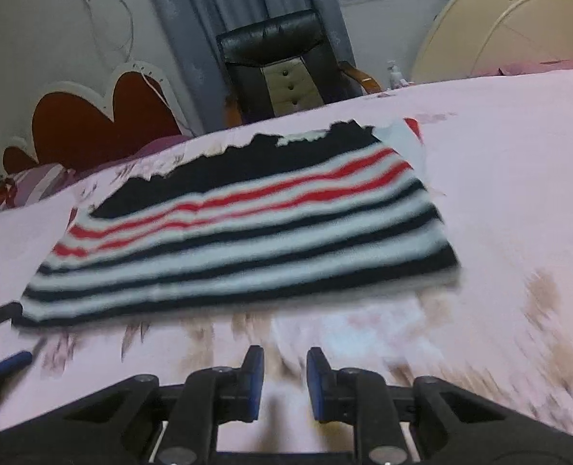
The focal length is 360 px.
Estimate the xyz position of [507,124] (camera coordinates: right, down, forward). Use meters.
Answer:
(0.265, -0.139, 0.362)

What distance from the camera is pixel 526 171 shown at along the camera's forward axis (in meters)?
0.283

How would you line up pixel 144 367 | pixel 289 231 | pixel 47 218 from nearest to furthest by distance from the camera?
1. pixel 144 367
2. pixel 289 231
3. pixel 47 218

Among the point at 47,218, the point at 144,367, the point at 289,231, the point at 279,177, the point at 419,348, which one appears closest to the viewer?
the point at 419,348

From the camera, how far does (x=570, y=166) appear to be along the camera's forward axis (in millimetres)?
269

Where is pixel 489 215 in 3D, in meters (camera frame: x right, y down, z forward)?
(0.162, -0.017, 0.254)

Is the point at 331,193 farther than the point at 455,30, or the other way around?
the point at 455,30

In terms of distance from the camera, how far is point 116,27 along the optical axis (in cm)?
150.8

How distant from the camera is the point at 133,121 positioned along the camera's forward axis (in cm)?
176.4

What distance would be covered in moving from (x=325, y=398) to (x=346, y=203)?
22.1cm

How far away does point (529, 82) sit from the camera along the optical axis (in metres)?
0.453

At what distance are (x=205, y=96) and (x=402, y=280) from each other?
163.9 cm

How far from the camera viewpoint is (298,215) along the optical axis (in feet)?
0.991

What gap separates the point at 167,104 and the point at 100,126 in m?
0.434

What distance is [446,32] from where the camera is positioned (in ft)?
4.596

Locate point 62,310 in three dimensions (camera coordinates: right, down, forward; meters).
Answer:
(-0.232, 0.074, 0.311)

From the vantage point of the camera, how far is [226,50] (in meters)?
1.331

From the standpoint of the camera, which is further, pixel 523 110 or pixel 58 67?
pixel 58 67

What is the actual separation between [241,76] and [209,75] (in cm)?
28.2

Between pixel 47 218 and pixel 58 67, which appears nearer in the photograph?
pixel 47 218

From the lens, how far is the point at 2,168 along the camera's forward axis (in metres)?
1.922

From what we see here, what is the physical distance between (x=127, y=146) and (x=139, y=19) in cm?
72.2

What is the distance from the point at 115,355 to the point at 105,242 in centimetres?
17.2
